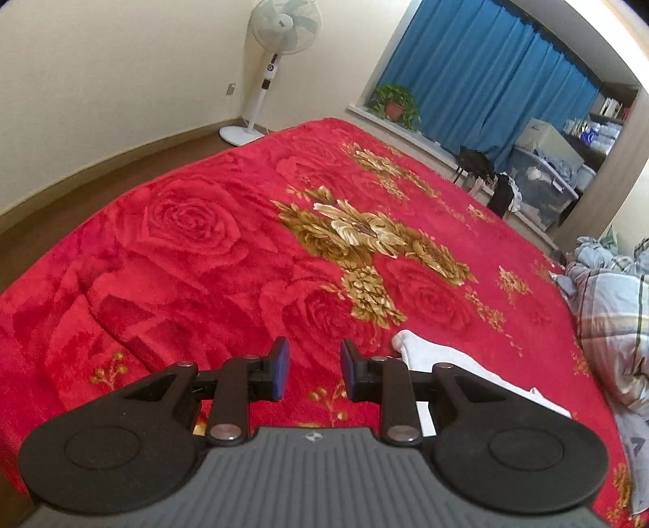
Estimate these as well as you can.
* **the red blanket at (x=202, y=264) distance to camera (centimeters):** 36.3
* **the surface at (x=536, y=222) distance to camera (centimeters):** 193.9
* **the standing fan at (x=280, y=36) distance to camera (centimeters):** 143.9
